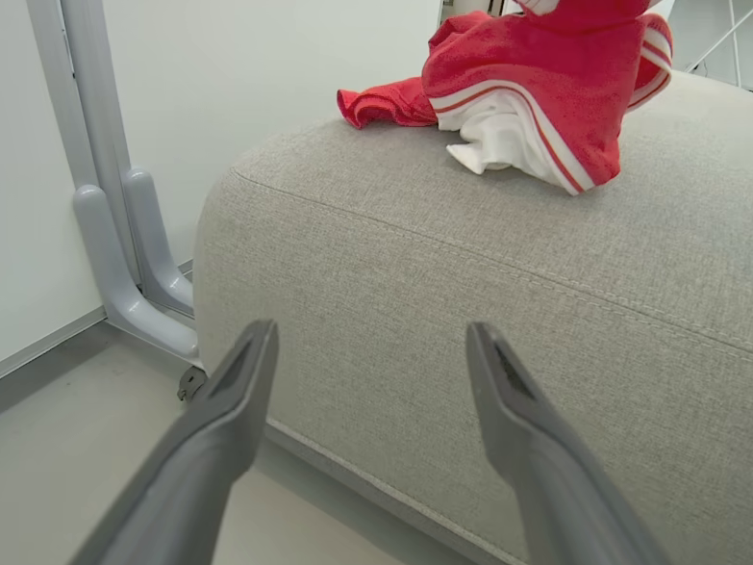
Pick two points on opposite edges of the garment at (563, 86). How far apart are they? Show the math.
True size ~ 15.8 cm
Opposite edges: (422, 86), (664, 86)
Size in the image = 664 - 422 = 242 px
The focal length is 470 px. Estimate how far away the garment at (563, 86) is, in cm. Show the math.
Depth = focal length * true size / size in the image = 470 * 15.8 / 242 = 30.7 cm
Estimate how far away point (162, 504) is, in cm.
6.3
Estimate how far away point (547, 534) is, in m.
0.072
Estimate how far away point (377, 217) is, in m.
0.321
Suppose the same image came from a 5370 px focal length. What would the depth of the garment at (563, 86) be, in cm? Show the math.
Depth = focal length * true size / size in the image = 5370 * 15.8 / 242 = 350.6 cm
